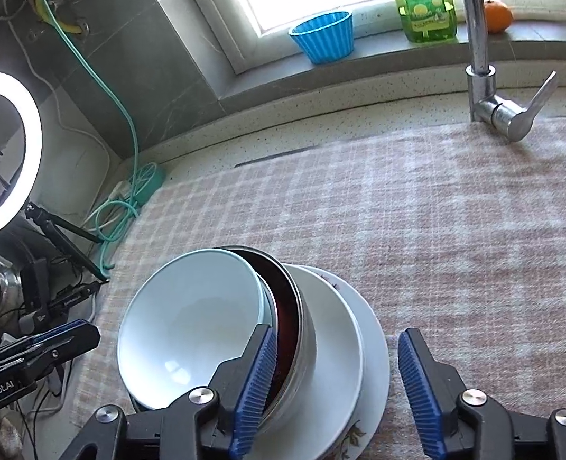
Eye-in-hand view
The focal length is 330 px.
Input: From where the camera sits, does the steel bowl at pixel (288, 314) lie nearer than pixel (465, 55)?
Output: Yes.
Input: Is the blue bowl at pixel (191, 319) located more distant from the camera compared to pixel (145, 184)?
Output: No.
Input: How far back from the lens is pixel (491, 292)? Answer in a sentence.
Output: From the viewpoint of this photo, pixel (491, 292) is 0.225 m away.
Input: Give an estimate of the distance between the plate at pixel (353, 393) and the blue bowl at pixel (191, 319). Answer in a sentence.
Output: The blue bowl at pixel (191, 319) lies at a distance from the plate at pixel (353, 393) of about 0.121 m.
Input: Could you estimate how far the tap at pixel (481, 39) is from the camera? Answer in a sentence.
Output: The distance from the camera to the tap at pixel (481, 39) is 0.262 m.
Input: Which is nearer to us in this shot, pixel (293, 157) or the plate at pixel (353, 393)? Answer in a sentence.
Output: Comparing pixel (293, 157) with the plate at pixel (353, 393), the nearer to the camera is the plate at pixel (353, 393).
